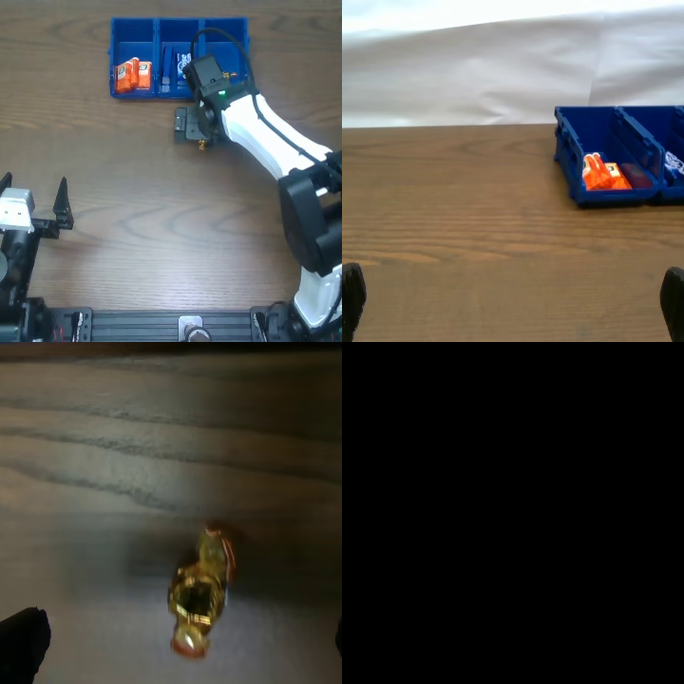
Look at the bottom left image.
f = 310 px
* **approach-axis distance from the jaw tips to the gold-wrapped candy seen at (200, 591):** 2.1cm.
